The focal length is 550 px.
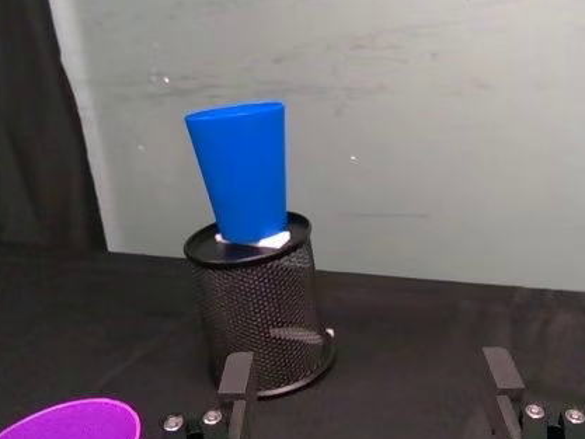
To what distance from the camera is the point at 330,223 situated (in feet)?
2.849

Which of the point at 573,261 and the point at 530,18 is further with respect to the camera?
the point at 573,261

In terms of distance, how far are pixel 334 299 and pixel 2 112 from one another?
719 millimetres

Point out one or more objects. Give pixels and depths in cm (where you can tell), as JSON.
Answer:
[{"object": "mesh holder", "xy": [260, 299]}, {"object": "blue cup", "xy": [240, 170], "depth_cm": 32.9}]

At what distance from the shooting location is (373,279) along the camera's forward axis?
503 millimetres

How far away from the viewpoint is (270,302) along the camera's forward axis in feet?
1.097

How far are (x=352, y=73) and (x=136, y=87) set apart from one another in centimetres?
40.2

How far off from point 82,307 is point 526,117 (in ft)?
1.833

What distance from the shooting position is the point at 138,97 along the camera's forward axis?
3.162 ft

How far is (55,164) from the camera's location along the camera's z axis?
0.976 meters

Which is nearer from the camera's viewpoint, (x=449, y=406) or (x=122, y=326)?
(x=449, y=406)

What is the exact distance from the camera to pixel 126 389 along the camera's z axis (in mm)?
396

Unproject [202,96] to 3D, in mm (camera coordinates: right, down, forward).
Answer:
(-145, -201, 900)

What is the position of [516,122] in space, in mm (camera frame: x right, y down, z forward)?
(289, -124, 688)

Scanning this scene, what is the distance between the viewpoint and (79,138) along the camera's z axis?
99.6cm

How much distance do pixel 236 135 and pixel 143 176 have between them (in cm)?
73.6

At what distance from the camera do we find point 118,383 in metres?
0.404

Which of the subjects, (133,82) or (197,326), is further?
(133,82)
